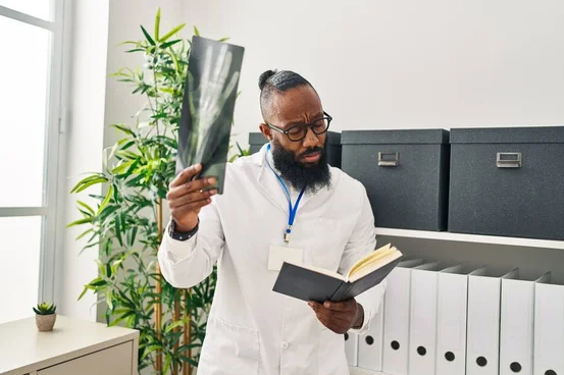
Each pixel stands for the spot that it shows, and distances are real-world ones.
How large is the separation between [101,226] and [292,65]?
1.09 meters

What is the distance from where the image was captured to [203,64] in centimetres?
107

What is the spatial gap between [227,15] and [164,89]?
0.75 metres

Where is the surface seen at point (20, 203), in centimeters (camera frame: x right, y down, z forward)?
(-109, 7, 236)

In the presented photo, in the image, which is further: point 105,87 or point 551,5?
point 105,87

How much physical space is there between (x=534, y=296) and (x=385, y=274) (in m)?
0.63

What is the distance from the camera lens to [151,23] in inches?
107

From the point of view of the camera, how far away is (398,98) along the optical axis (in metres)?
2.28

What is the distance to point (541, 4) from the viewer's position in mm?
1995

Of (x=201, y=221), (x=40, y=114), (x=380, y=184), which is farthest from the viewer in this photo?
(x=40, y=114)

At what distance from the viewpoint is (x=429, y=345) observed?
73.1 inches

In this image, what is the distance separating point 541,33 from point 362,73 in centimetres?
70

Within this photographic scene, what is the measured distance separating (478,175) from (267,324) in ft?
2.68

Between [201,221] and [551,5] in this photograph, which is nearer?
[201,221]

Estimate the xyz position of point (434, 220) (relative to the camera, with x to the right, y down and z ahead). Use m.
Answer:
(0.51, 0.11, 1.86)

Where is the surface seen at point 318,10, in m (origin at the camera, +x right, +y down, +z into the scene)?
(0.16, -0.78, 2.49)

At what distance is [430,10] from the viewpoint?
2205 mm

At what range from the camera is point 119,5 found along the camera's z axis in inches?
99.6

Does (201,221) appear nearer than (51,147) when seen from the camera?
Yes

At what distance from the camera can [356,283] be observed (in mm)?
1235

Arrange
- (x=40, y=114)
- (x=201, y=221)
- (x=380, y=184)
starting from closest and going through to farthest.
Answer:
(x=201, y=221), (x=380, y=184), (x=40, y=114)

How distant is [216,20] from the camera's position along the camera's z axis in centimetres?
279

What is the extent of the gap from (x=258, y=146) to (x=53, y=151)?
3.06ft
